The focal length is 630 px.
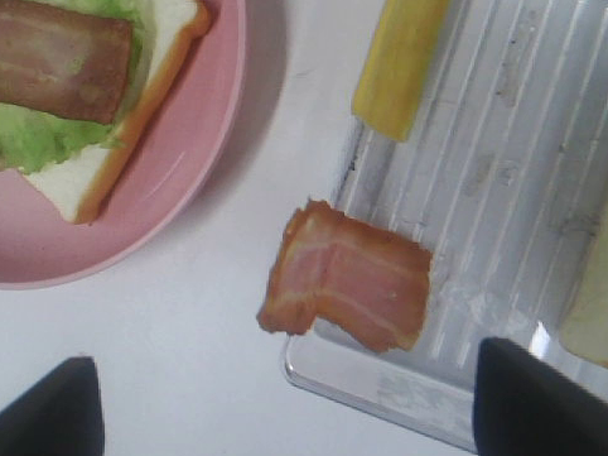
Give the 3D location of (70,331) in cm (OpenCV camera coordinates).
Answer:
(-11.0, 4.9, 29.3)

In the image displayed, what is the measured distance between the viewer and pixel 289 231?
0.18 meters

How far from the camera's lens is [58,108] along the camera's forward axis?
25.3 cm

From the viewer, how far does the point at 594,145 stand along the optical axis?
266 millimetres

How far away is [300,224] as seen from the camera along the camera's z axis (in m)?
0.18

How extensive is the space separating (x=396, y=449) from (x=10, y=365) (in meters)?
0.18

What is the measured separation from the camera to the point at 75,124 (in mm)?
257

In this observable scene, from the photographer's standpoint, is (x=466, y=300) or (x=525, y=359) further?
(x=466, y=300)

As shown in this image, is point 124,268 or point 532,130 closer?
point 532,130

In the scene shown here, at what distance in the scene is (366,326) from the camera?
0.822 feet

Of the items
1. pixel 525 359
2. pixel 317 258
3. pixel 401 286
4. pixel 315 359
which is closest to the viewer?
pixel 525 359

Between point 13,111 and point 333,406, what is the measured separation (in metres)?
0.19

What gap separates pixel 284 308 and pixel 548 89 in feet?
0.51

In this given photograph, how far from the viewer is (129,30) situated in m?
0.24

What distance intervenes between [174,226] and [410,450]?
14.4cm

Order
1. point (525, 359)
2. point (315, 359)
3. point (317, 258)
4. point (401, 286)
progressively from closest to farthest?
point (525, 359), point (317, 258), point (401, 286), point (315, 359)

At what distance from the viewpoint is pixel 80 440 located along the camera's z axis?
4.18 inches

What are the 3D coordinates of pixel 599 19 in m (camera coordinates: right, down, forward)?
(0.120, -0.084, 0.264)

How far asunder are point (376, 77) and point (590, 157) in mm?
109

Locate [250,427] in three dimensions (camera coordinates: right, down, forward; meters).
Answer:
(-0.024, 0.091, 0.287)

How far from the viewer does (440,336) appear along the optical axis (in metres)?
0.28

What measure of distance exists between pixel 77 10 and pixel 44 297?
0.13 m
